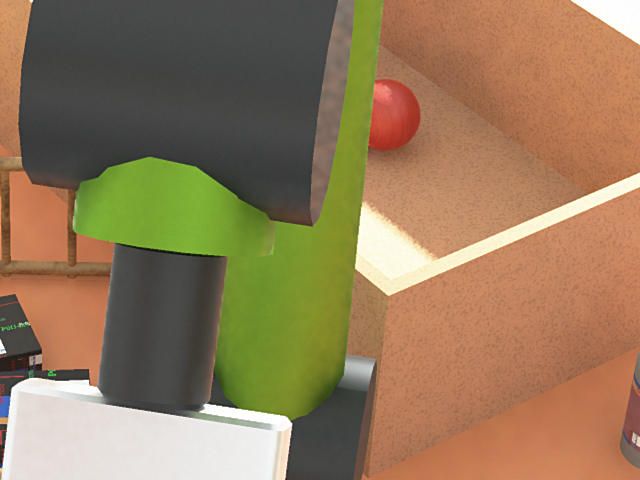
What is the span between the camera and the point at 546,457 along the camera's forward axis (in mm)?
1681

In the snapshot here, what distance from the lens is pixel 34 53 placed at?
88.3cm

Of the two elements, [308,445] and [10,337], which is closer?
[308,445]

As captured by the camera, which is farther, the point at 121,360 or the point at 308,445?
the point at 308,445

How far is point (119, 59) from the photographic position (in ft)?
2.888

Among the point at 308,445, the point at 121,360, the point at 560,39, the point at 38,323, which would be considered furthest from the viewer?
the point at 560,39

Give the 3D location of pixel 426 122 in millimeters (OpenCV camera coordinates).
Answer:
(96, -106, 2029)

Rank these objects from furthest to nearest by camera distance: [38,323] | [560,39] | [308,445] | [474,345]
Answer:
1. [560,39]
2. [38,323]
3. [474,345]
4. [308,445]

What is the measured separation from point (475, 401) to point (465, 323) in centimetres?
8.8

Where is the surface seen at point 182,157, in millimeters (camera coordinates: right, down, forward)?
(-54, -33, 891)

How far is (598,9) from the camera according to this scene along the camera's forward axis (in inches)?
74.07

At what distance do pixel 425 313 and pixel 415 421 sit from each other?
103 mm

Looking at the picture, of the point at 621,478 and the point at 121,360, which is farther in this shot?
the point at 621,478

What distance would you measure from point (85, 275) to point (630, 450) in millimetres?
460

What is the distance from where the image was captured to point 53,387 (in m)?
0.944

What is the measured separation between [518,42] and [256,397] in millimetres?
665

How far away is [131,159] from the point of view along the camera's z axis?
897 millimetres

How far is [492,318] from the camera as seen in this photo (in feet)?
5.390

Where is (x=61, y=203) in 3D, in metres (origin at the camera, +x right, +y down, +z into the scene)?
(-0.218, -0.031, 1.896)

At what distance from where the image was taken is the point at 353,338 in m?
1.602

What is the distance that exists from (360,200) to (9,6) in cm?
60.8

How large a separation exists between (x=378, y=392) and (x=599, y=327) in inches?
9.03

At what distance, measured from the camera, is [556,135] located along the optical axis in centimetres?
196.5
